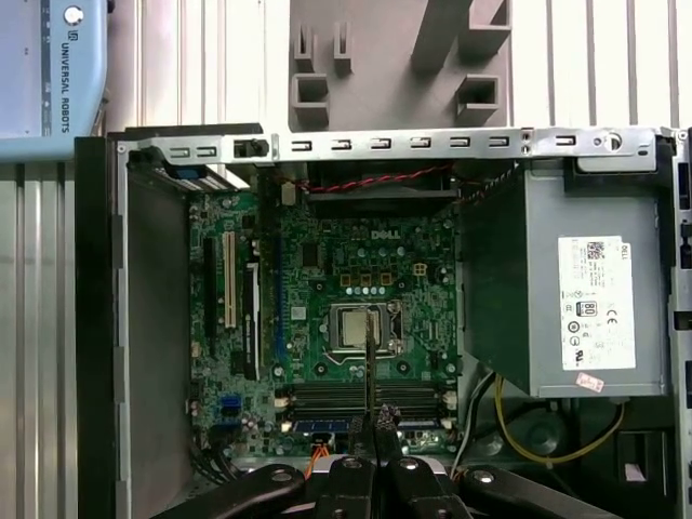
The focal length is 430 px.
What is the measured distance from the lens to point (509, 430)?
0.397 m

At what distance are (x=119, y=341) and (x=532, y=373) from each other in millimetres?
240

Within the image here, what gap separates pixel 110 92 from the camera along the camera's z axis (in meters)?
0.413

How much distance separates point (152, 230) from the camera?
1.087 feet

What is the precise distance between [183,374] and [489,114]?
1.181 feet

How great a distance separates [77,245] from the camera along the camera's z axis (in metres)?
0.237

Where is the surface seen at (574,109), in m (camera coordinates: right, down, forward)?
(0.219, -0.148, 0.406)

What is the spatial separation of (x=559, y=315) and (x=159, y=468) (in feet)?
1.023

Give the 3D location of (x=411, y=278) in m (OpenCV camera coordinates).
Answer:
(0.060, 0.013, 0.394)

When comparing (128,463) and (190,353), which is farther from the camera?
(190,353)

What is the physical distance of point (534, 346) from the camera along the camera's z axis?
0.250 m

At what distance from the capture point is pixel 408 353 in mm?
392

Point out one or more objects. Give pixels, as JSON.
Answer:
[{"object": "processor socket", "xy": [362, 325]}, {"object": "ram", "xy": [370, 351]}]

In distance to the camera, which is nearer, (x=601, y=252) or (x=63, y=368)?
(x=601, y=252)

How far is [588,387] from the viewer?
0.814 ft

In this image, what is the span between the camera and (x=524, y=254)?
0.837 ft

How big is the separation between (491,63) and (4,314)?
530 mm

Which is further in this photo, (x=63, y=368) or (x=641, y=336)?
(x=63, y=368)
